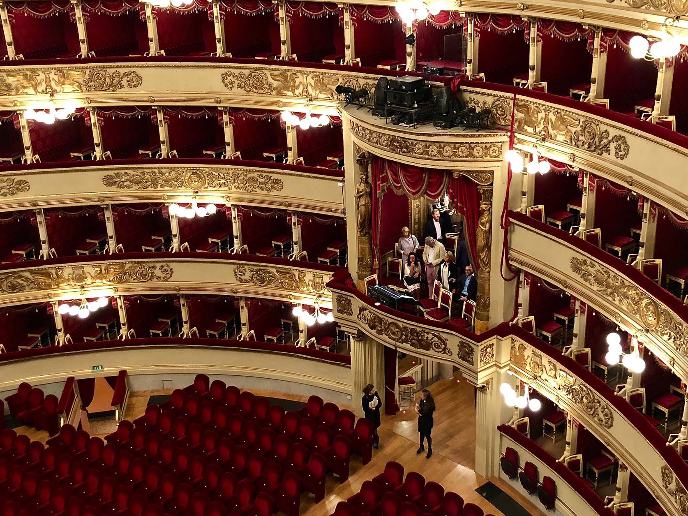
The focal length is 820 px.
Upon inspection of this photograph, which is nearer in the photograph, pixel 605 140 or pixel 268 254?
pixel 605 140

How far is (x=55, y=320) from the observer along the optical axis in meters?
23.7

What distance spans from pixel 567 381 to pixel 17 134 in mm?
17291

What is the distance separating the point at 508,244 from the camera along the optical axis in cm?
1767

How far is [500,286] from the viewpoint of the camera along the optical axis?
59.4ft

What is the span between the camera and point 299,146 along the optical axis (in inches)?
912

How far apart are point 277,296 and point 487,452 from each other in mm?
7220

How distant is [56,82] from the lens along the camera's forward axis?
22038mm

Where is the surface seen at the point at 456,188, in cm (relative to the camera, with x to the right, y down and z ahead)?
(253, -157, 1836)

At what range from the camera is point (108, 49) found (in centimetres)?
2411

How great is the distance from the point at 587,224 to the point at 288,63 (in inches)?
358

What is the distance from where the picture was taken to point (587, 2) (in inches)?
570

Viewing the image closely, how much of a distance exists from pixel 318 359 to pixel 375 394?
97.4 inches

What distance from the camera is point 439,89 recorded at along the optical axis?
58.9ft

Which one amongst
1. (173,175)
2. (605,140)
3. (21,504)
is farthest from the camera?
(173,175)

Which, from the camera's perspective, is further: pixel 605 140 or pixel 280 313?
pixel 280 313

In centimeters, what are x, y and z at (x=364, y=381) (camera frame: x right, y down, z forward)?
(54, 321, 2146)

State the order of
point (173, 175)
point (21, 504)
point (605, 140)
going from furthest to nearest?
point (173, 175) → point (21, 504) → point (605, 140)

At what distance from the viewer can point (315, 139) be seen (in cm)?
2344

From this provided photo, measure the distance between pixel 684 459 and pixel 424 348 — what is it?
6.87 meters

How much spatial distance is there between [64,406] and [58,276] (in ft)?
11.5

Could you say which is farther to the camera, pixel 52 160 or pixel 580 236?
pixel 52 160

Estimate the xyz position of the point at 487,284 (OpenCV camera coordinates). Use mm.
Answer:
(3210, 598, 18269)
